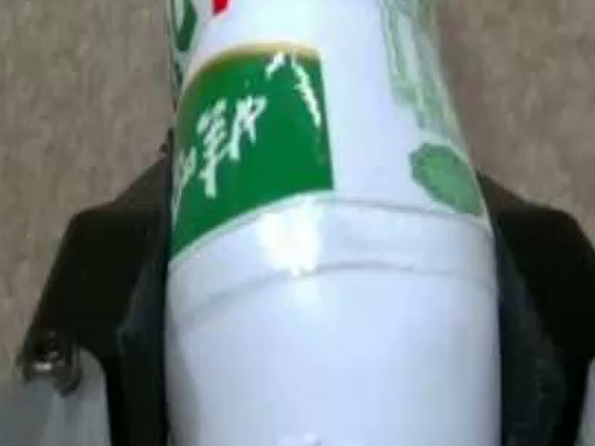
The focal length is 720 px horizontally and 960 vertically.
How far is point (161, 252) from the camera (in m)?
0.103
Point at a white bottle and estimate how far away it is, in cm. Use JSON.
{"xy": [332, 274], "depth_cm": 9.0}
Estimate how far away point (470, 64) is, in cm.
17.7
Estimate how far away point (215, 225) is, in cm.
9.6
